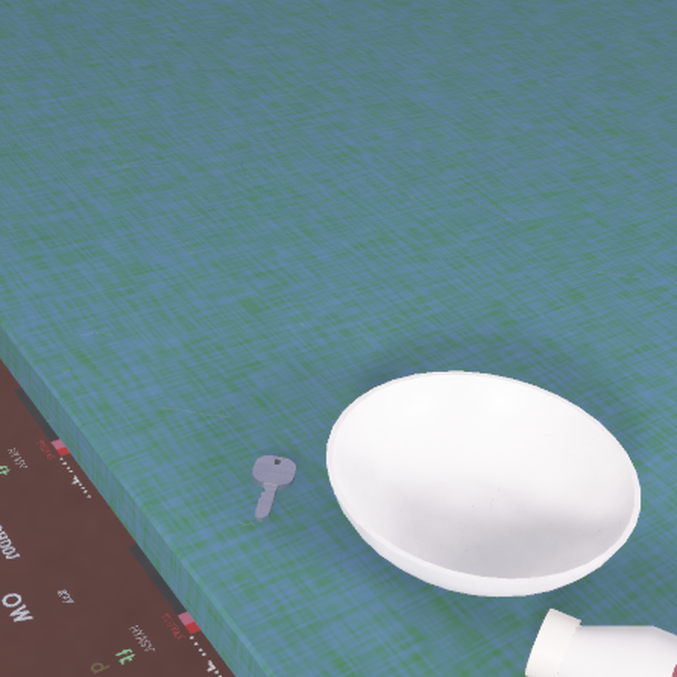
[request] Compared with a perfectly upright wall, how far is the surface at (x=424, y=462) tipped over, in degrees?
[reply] 61
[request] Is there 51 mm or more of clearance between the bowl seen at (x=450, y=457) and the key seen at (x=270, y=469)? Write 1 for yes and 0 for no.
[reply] 0
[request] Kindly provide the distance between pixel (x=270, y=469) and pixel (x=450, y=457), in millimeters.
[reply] 93
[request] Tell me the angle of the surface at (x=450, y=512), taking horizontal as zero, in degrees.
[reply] 0
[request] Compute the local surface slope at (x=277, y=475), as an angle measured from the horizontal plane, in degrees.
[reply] 1
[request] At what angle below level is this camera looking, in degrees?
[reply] 35
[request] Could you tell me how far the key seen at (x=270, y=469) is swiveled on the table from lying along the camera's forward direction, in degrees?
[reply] 5
